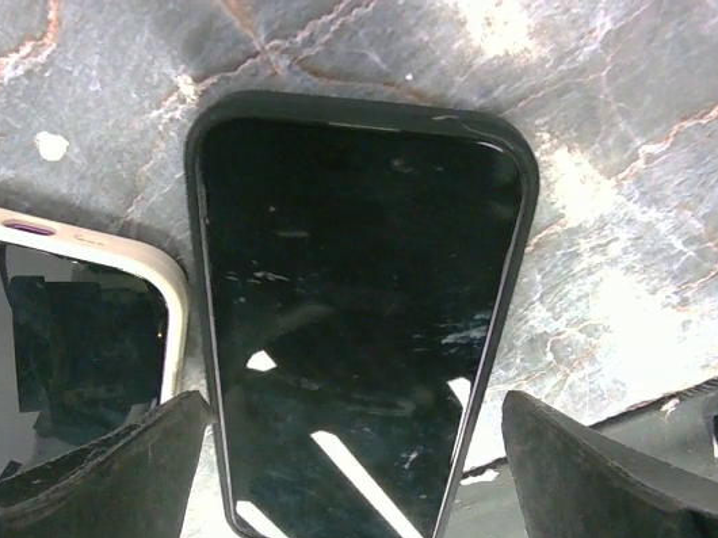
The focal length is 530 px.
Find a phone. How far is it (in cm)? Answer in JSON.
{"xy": [359, 226], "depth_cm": 12.1}
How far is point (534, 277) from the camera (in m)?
0.137
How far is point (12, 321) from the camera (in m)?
0.136
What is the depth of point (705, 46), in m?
0.106
